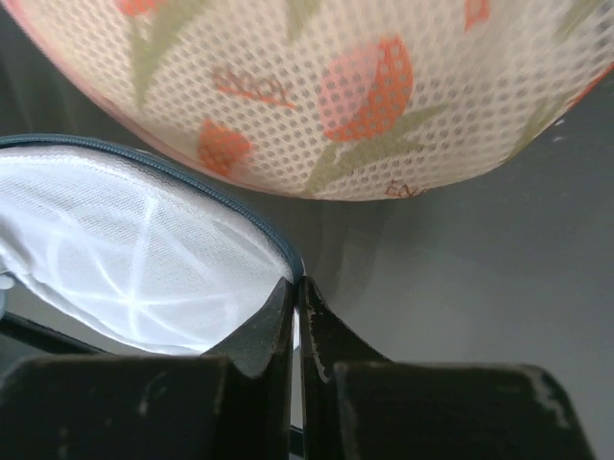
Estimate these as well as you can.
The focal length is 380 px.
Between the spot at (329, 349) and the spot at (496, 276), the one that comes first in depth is the spot at (329, 349).
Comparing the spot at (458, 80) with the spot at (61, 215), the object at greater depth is the spot at (61, 215).
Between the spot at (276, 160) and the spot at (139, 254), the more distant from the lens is the spot at (139, 254).
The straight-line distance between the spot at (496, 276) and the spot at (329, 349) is 0.105 metres.
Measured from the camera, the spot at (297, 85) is 0.097 metres away.
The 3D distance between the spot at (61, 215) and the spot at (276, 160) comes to 0.093 metres.
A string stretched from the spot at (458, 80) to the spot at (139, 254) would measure 0.128 metres.
